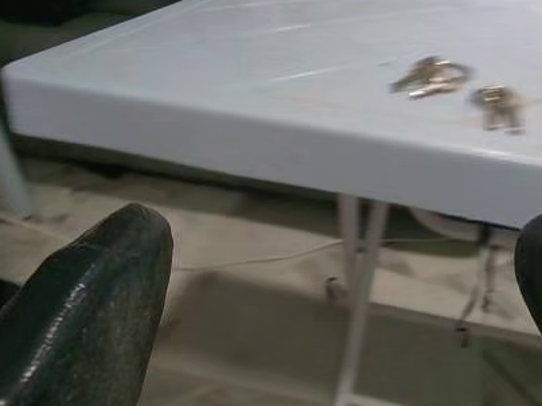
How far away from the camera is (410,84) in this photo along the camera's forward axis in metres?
0.345

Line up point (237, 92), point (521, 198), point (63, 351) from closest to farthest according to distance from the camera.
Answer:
point (63, 351), point (521, 198), point (237, 92)

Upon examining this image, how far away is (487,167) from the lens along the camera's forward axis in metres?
0.266

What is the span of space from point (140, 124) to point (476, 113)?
0.645ft

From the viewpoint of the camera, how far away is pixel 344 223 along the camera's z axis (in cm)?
75.9

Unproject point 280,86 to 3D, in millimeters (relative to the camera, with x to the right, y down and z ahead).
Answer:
(6, -72, 339)

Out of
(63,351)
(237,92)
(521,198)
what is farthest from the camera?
(237,92)

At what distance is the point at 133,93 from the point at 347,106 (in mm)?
125

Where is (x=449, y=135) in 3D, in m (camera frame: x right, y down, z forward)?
(0.094, -0.036, 0.280)

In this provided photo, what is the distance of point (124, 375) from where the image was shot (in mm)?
78

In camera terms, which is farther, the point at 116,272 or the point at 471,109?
the point at 471,109

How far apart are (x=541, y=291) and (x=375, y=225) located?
2.348 ft

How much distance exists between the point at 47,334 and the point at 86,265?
0.013m

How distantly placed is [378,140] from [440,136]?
0.032m

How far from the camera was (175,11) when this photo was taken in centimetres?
52.0

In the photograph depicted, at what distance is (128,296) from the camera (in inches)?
3.08

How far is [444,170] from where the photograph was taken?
0.899 ft

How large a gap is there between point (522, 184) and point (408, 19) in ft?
0.960

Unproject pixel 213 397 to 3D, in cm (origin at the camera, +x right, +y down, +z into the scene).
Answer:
(-10.6, 35.9, 101.6)

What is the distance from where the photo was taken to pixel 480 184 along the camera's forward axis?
27.0cm

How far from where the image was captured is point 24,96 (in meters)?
0.348

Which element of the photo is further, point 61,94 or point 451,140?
point 61,94

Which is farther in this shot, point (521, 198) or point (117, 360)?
point (521, 198)
